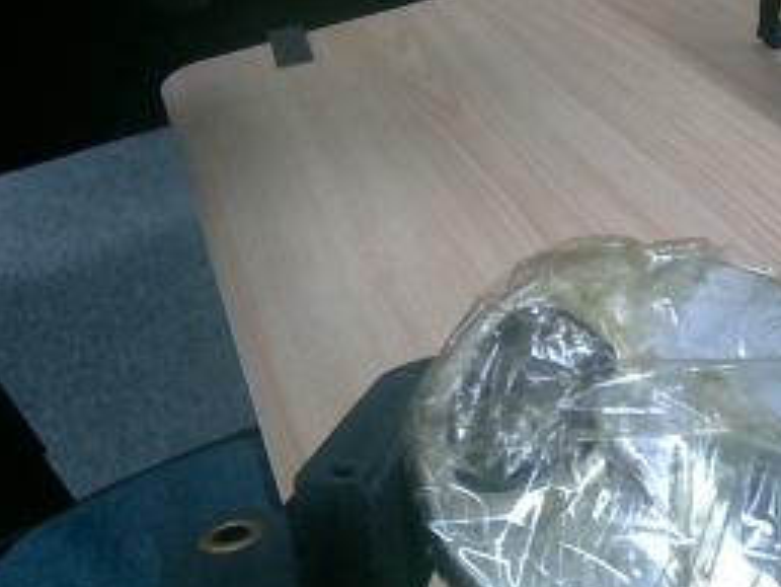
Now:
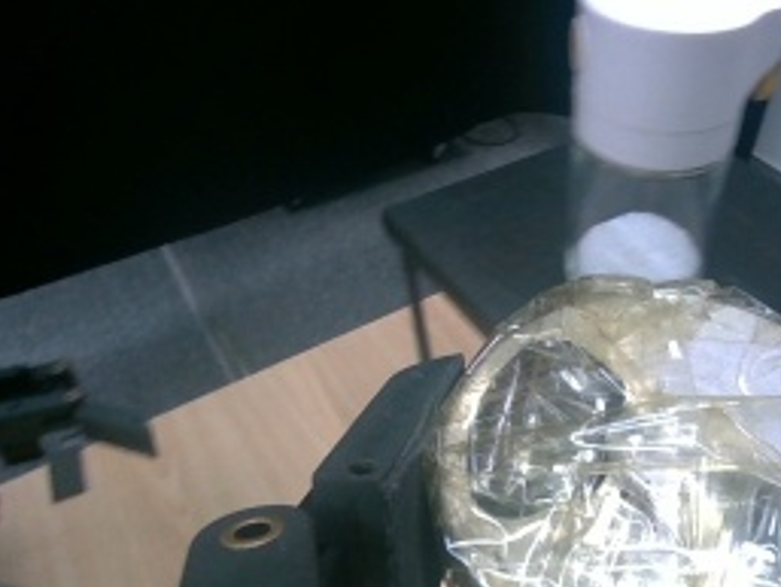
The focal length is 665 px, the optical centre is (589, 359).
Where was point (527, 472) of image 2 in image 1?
moved
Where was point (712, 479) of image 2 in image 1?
moved
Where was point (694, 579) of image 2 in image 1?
moved
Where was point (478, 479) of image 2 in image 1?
moved
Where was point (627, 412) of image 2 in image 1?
moved
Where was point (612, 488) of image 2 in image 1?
moved
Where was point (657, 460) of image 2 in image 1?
moved
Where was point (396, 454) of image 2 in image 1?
on the gripper
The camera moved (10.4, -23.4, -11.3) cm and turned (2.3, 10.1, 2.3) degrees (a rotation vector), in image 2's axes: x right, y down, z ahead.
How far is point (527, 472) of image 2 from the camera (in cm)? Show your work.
Match in image 1: it moved, so can't triangulate
Estimated depth ≈ 8.1 cm
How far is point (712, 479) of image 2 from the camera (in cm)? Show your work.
Match in image 1: it moved, so can't triangulate
Estimated depth ≈ 8.0 cm
